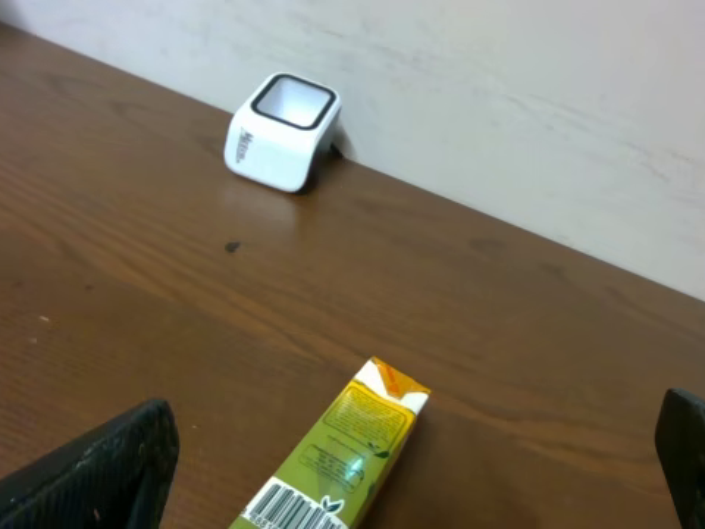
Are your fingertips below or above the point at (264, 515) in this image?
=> The fingertips appear above the point at (264, 515) in the image.
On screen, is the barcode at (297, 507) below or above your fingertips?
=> In the image, the barcode at (297, 507) is below the fingertips.
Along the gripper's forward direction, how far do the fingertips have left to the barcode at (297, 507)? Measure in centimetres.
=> It's 6cm.
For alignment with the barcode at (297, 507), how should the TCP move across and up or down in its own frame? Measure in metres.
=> Go 0.04m to the left and 0.09m down.
